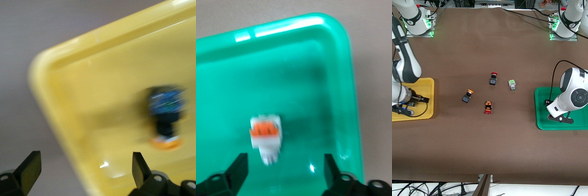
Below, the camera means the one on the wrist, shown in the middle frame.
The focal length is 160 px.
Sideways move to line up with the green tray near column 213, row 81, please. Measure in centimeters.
10.0 cm to the left

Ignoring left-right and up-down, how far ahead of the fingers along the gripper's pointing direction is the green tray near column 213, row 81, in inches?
approximately 2.1 in

